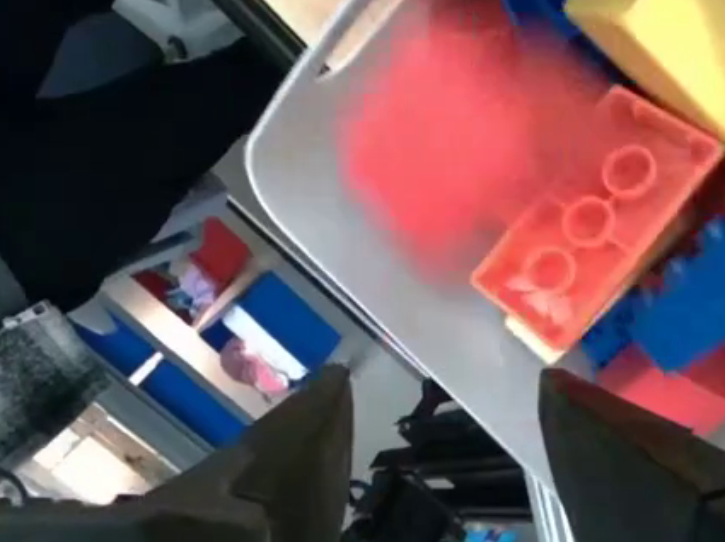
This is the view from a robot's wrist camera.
<question>Any idea how wide the orange block at 563,265 is?
[A] 1.2 cm [B] 3.2 cm [C] 1.9 cm</question>
<answer>B</answer>
<question>Let me know the depth of the orange block at 563,265.
[A] 32.4 cm [B] 15.6 cm</question>
<answer>B</answer>
<question>Looking at this picture, how long is the orange block at 563,265?
[A] 6.8 cm [B] 11.5 cm</question>
<answer>A</answer>
